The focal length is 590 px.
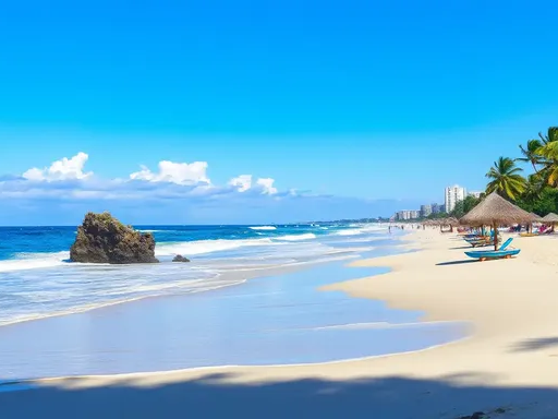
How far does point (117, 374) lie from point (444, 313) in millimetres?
6507

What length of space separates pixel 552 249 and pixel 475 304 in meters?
16.5

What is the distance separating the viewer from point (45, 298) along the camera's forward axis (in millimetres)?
15616

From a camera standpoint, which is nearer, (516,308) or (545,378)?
(545,378)

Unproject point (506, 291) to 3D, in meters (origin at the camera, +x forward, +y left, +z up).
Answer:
(13.37, -5.05, -1.83)

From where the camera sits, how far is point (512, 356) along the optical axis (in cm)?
683

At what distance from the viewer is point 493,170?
233 feet

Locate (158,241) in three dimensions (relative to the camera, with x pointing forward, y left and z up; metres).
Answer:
(68.79, 14.13, -3.77)

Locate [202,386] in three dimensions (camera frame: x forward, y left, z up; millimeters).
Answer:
(6265, 819, -1886)

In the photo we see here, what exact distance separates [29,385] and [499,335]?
616cm

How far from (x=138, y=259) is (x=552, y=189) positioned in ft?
160

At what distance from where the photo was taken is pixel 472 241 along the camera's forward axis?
35.0 m

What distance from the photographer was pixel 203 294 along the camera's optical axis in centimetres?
1608

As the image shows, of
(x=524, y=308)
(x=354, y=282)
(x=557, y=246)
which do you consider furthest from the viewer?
(x=557, y=246)

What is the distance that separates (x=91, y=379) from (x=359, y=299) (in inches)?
329

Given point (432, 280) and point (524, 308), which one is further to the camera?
point (432, 280)

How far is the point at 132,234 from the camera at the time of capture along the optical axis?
106 feet

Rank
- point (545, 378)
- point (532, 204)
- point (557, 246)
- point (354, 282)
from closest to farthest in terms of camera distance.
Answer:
point (545, 378) < point (354, 282) < point (557, 246) < point (532, 204)

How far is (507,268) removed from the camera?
18.7 meters

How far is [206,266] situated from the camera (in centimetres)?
2837

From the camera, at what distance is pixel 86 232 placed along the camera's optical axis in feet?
108

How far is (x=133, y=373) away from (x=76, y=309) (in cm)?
692

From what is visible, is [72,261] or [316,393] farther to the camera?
[72,261]
